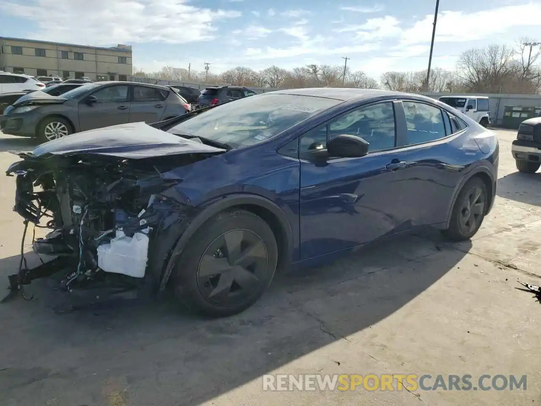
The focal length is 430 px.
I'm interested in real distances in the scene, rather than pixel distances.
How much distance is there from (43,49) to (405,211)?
7930cm

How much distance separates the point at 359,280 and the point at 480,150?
6.92 ft

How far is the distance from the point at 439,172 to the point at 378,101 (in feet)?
3.23

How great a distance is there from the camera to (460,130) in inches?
180

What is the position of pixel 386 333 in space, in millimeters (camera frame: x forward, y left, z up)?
(3010, -817, -918)

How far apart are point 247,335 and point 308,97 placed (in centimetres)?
218

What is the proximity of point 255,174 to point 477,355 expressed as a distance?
190 centimetres

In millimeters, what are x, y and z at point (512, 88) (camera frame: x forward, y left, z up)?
(51344, -29164, 13831)

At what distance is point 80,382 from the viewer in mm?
2350

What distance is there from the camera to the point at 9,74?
17.4 metres

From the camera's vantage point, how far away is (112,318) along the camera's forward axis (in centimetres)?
299

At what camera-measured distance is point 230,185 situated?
111 inches

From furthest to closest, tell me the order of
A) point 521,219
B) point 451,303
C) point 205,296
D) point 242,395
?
point 521,219 → point 451,303 → point 205,296 → point 242,395

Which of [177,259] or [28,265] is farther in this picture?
[28,265]

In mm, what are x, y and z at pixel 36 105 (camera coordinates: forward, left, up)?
(9500, 5217, 2173)

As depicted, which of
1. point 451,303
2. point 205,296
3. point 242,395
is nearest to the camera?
point 242,395

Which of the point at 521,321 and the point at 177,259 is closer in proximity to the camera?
the point at 177,259

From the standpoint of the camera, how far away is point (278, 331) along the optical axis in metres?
2.94

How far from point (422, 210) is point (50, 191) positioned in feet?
10.7

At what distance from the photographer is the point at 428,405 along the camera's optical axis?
2.34 metres

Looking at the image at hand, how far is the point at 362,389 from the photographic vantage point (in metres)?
2.45

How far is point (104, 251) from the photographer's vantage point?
8.70ft

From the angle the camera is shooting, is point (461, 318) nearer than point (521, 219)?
Yes
